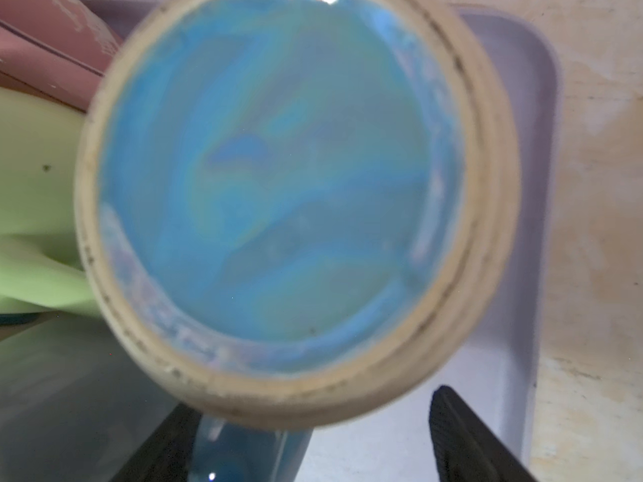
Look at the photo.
How far back from the lens is the surface at column 634, row 171? [cm] Just the number.
15.3
How far back from the lens is the surface at column 151, row 22? [cm] Just the number.
5.7
How far back from the lens is the surface at column 439, row 473? [cm] Just the number.
8.3
How far back from the lens is the surface at column 537, row 147? [cm] Just the number.
15.5
How far back from the lens is the surface at column 334, row 64? [cm] Just the number.
5.3
How far back from the lens is the surface at column 46, row 150? [cm] Just the number.
10.1
distance from camera to the surface at column 27, row 443? [cm] Just the number.
8.5
